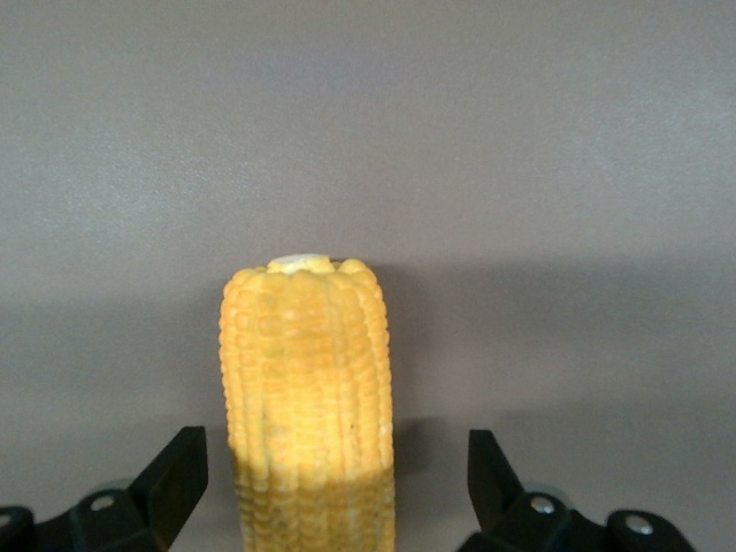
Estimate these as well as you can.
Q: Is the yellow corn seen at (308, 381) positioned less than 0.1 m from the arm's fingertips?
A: yes
